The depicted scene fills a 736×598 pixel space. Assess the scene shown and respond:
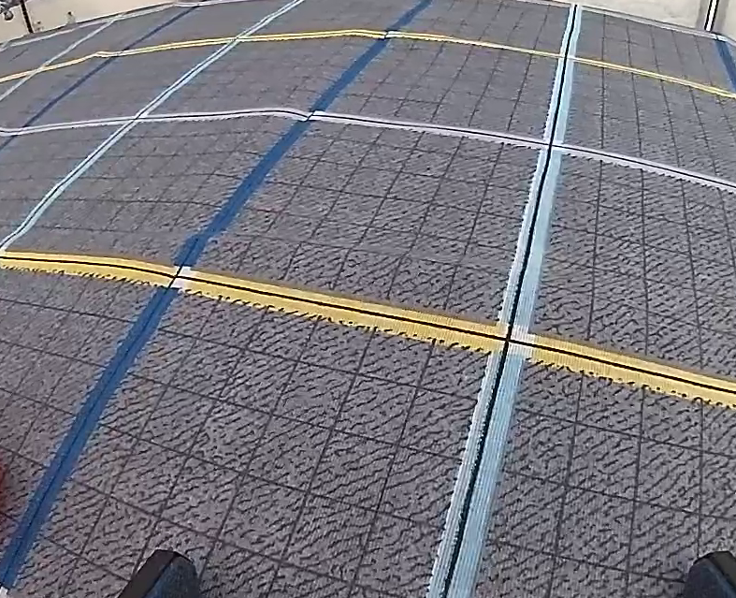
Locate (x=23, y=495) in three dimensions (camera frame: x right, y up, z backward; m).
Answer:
(-0.094, -0.047, -0.129)

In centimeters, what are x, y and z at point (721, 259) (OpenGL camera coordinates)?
(11.5, 1.7, -16.5)

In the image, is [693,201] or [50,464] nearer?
[50,464]

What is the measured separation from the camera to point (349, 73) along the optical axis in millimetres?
283

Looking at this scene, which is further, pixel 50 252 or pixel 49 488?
pixel 50 252

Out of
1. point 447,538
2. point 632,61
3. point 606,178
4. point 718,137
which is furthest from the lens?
point 632,61

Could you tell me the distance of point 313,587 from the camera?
0.107 m

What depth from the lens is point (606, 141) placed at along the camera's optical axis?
8.63 inches

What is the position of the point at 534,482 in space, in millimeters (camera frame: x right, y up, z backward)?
(36, -40, -118)

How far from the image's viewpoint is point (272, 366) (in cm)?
15.0

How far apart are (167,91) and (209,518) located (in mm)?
258

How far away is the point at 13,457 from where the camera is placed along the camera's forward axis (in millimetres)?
138

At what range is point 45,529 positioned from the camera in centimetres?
12.1

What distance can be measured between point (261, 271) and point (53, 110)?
252mm

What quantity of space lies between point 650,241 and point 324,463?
4.93 inches

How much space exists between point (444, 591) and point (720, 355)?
3.93 inches

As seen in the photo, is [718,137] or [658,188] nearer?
[658,188]

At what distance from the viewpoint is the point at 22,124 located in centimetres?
31.7

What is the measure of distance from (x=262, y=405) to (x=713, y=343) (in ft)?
0.405

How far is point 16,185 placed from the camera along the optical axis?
253 mm

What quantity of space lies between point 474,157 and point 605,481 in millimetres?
136

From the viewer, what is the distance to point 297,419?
0.137 meters

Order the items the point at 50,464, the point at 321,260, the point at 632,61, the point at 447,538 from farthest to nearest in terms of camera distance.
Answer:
the point at 632,61 > the point at 321,260 > the point at 50,464 > the point at 447,538
